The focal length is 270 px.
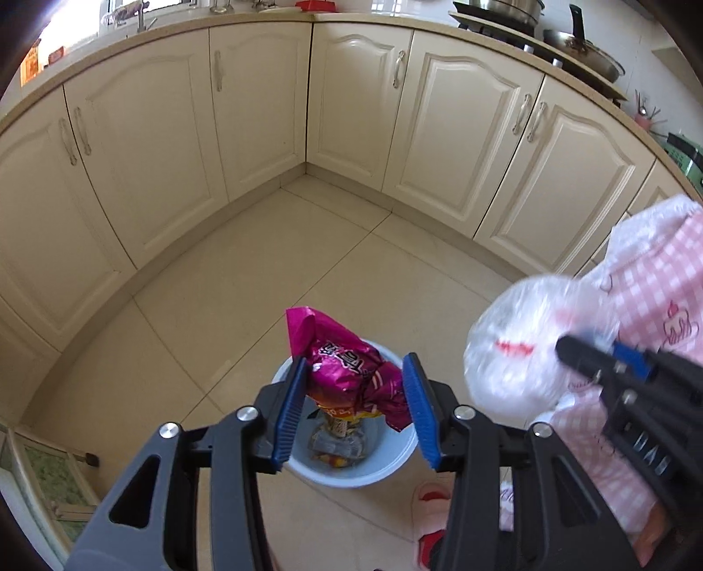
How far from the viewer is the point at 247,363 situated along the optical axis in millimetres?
660

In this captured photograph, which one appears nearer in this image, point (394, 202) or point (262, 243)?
point (262, 243)

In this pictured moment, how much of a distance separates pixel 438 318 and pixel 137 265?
99.7 centimetres

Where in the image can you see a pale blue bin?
(352, 472)

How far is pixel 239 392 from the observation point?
2.004 ft

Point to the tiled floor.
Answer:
(263, 272)

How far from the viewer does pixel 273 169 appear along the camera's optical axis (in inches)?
39.88

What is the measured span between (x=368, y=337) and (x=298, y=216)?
57.6cm

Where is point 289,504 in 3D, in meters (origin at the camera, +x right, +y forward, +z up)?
(-0.146, 0.465, -0.479)

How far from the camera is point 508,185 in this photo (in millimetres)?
710

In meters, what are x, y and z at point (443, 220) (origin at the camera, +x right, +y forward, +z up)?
(0.337, 0.958, 0.278)

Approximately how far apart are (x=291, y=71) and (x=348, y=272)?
0.799m

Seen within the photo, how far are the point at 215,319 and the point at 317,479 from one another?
0.574 metres

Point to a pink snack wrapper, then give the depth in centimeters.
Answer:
[347, 374], 11.1 centimeters

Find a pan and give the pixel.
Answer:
[584,48]

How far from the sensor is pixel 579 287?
0.135 meters

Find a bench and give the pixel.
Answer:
[263, 19]

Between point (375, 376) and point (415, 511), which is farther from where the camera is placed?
point (415, 511)

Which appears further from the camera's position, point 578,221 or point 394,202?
point 394,202

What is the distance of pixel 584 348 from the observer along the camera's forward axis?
0.336 ft

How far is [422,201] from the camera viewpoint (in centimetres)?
96.1

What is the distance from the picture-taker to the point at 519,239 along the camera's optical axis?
0.806m
